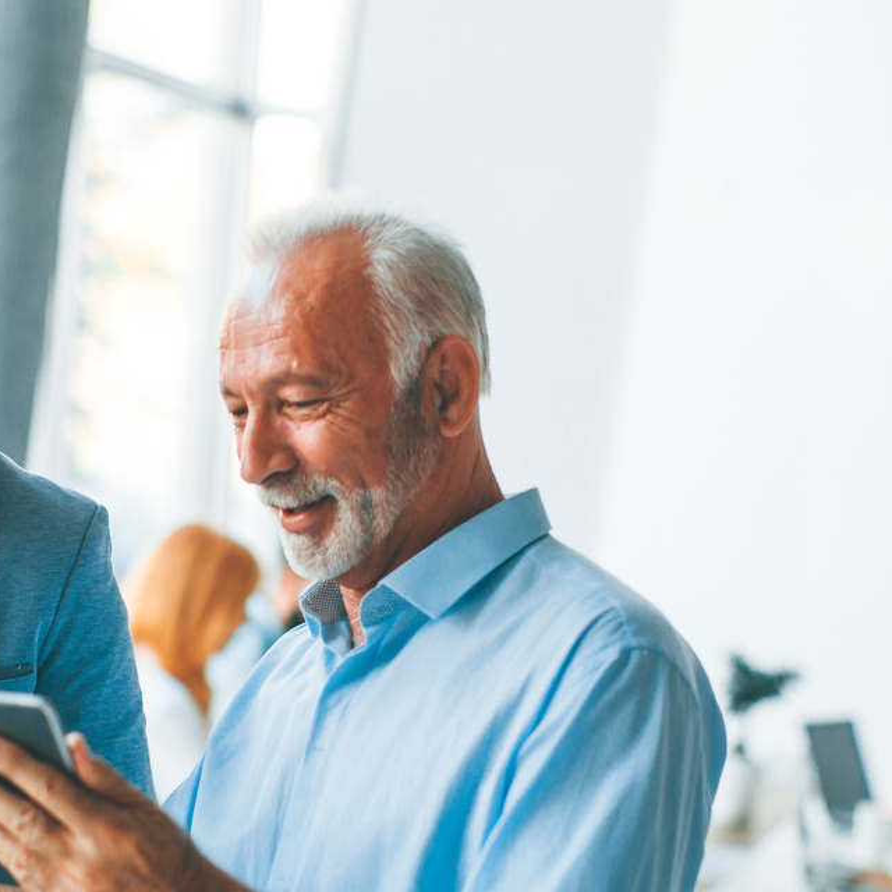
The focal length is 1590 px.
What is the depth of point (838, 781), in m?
4.719
